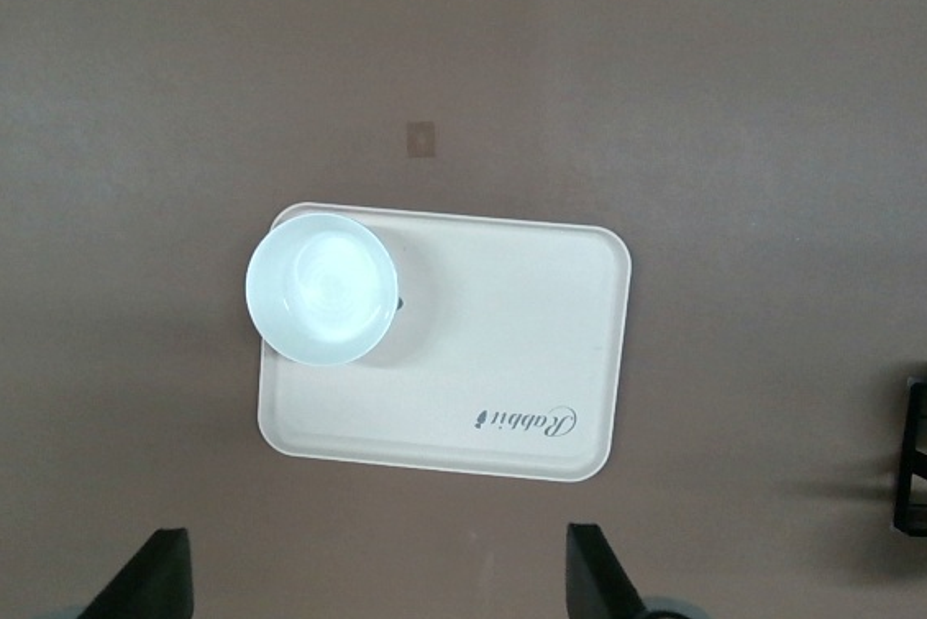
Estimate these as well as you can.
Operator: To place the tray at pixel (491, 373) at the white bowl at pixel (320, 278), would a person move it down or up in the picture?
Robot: Up.
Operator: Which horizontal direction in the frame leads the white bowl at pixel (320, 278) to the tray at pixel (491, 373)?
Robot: Right.
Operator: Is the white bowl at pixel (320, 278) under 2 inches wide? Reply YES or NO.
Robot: NO.
